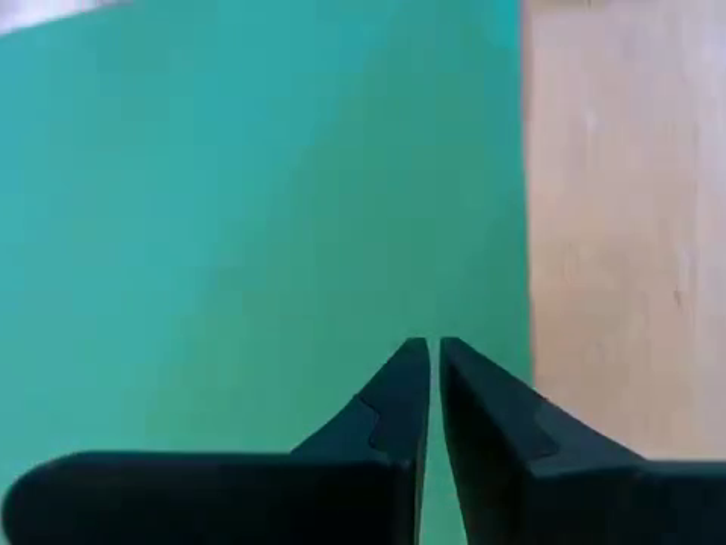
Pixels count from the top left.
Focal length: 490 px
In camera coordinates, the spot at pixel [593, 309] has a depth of 137 millimeters.
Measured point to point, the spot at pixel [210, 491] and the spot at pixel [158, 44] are 210 millimeters apart.
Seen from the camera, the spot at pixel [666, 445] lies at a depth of 129 millimeters.
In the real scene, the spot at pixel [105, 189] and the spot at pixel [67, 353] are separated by 71 millimeters, point to point.
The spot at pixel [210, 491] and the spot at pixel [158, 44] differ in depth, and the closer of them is the spot at pixel [210, 491].
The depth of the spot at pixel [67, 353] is 214 millimeters.
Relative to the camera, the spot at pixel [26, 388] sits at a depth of 223 millimeters.
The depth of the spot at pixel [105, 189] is 209 millimeters.
